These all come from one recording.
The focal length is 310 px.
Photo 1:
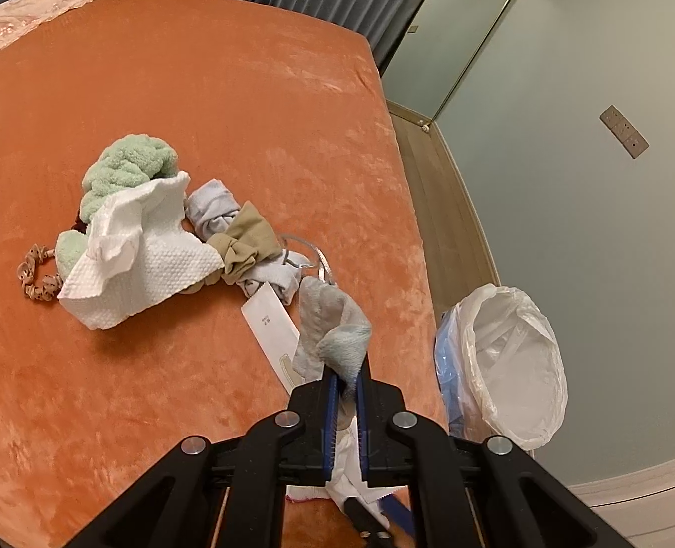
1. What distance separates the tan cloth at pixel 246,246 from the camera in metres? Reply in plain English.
Close to 0.267 m.
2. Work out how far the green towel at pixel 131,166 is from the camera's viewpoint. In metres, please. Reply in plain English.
0.229 m or so.
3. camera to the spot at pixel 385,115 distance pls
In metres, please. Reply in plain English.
Looks like 0.657 m.
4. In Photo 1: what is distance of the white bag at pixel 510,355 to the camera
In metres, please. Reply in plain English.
Close to 0.482 m.
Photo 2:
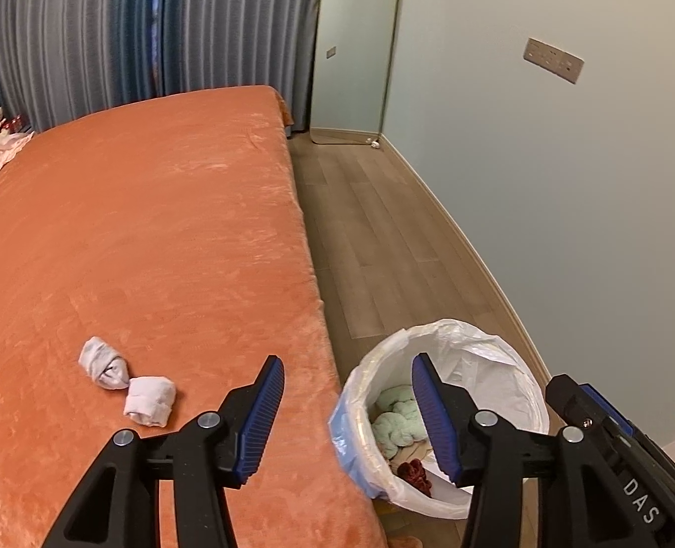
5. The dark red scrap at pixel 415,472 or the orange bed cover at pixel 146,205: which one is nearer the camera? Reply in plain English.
Looks like the dark red scrap.
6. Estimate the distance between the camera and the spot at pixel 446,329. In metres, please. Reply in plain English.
The camera is 0.387 m from the spot at pixel 446,329.
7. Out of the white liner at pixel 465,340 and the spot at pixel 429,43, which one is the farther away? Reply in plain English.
The spot at pixel 429,43, I'd say.
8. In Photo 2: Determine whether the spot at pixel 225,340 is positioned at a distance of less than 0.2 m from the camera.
no
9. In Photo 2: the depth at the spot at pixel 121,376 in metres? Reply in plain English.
0.290 m, roughly.
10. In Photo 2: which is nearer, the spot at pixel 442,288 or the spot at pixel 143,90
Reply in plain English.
It looks like the spot at pixel 442,288 is nearer.
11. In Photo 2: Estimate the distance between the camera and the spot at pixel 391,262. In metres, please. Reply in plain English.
1.220 m, roughly.
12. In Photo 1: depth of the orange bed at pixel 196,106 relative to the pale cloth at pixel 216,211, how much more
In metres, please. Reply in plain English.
0.141 m farther.
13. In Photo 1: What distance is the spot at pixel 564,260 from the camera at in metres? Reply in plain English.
Its depth is about 0.930 m.
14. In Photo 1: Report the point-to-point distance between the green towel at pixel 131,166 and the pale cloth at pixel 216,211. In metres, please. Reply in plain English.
My estimate is 0.100 m.
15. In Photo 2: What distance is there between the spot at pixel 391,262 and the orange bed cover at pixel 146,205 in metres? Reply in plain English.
approx 0.923 m
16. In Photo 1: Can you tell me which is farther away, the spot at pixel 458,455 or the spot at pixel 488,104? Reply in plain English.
The spot at pixel 488,104 lies farther out.
